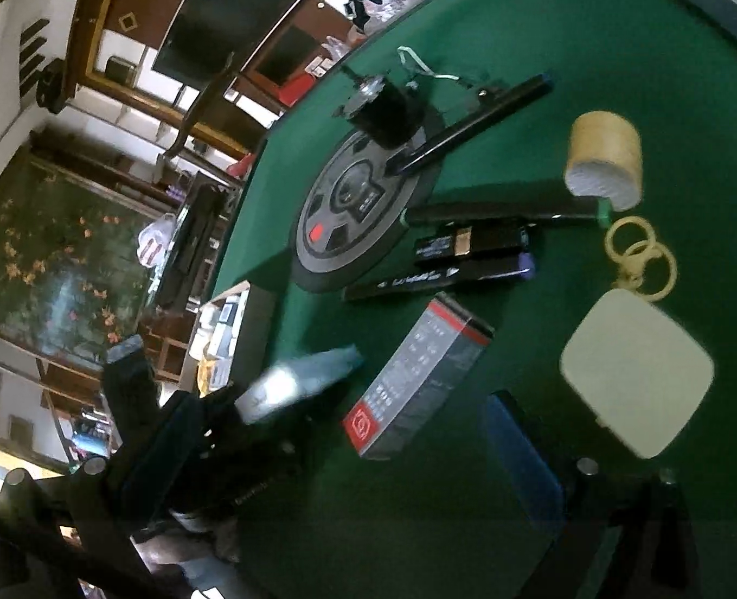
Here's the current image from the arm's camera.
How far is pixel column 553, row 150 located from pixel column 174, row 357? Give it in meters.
~2.934 meters
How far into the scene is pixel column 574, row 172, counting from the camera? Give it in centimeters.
~11.6 centimeters
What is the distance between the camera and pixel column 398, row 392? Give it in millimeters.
~155 millimeters
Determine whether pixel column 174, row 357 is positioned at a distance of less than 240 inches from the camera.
yes
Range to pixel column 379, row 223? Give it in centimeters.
~25.9 centimeters
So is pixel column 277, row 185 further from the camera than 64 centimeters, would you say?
no
